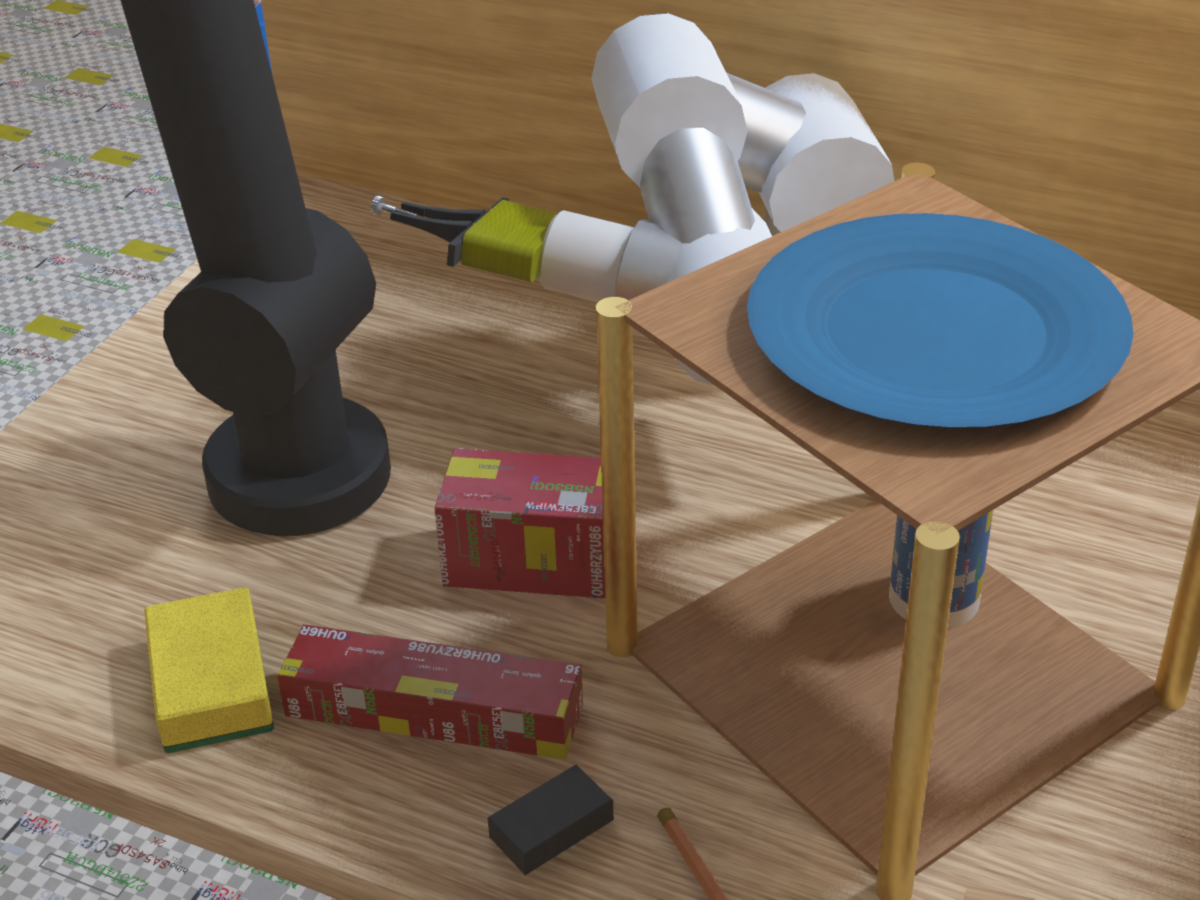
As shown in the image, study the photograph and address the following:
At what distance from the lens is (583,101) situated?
1.57 metres

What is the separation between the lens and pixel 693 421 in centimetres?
142.9

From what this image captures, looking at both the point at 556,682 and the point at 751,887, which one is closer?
the point at 751,887

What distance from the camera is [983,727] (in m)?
1.16

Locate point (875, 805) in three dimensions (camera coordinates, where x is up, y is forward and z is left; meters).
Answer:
(-0.221, 1.109, -0.171)

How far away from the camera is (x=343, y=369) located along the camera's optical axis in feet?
4.91

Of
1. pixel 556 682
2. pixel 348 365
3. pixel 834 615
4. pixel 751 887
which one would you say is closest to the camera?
pixel 751 887

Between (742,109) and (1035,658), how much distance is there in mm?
440

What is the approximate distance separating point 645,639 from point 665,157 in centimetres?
34.8

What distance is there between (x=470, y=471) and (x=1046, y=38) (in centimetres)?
54.9

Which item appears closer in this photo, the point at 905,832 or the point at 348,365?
the point at 905,832

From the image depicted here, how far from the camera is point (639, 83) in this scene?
1.28 metres

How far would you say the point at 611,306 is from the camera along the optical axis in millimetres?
1057

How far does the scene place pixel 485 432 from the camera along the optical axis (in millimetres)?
1425

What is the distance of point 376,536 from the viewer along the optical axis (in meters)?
1.33

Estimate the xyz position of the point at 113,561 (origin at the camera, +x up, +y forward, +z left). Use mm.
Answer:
(-82, 1314, 359)

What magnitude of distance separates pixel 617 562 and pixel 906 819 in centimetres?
26.5
